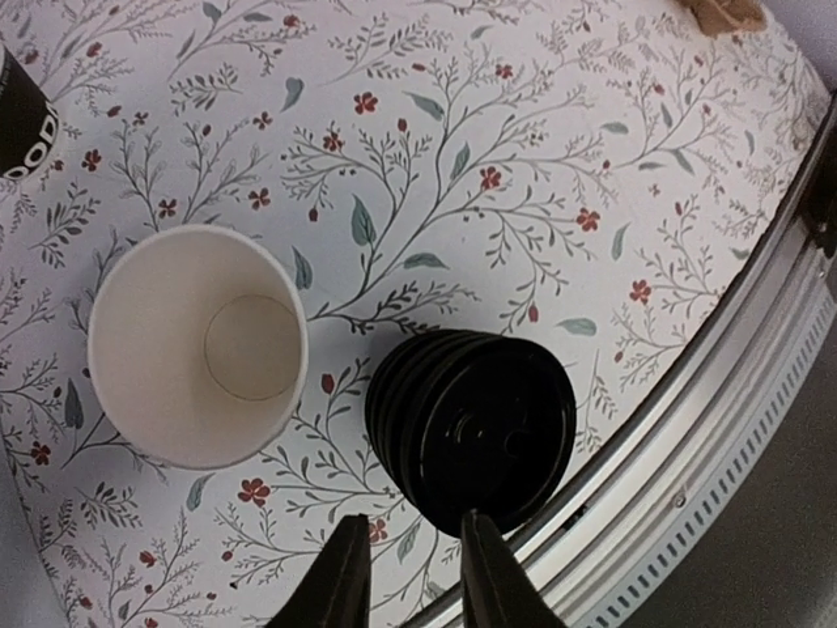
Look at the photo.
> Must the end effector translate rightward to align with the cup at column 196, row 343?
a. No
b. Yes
a. No
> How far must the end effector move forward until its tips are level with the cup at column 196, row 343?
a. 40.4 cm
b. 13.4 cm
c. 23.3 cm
b. 13.4 cm
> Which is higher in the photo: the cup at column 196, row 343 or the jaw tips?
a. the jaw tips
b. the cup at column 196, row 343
b. the cup at column 196, row 343
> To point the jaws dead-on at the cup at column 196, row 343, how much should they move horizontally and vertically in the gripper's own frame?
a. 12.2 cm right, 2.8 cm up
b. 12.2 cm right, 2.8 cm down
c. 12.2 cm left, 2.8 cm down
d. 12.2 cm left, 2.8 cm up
c. 12.2 cm left, 2.8 cm down
